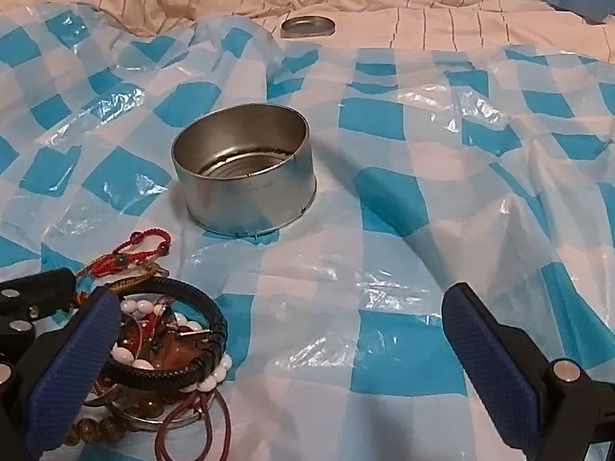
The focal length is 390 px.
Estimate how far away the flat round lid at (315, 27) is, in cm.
73.0
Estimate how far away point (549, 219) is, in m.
0.220
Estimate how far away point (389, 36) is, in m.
0.656
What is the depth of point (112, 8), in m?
0.684
